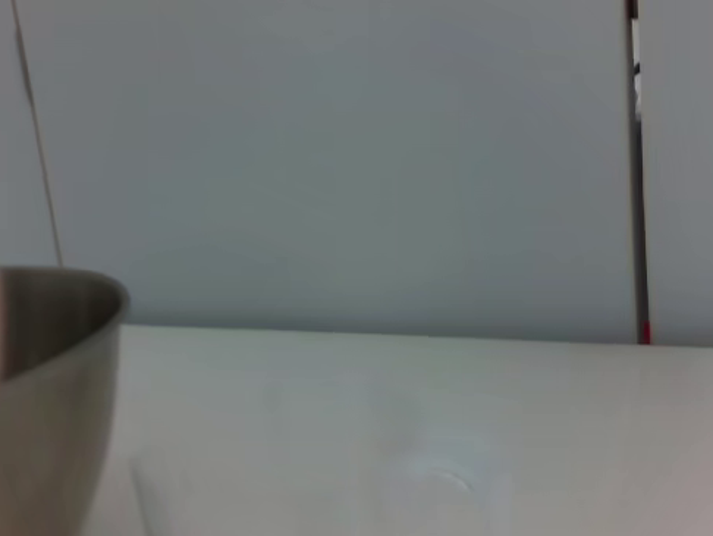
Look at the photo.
In this image, the depth of the faint cup at 445,519 is roughly 32 centimeters.
In this image, the depth of pixel 179,206 is roughly 59 centimeters.
In this image, the depth of pixel 101,156 is roughly 60 centimeters.
In this image, the depth of pixel 687,3 is roughly 44 centimeters.
In this image, the depth of pixel 434,480 is roughly 35 centimeters.
In this image, the depth of pixel 348,524 is roughly 33 centimeters.
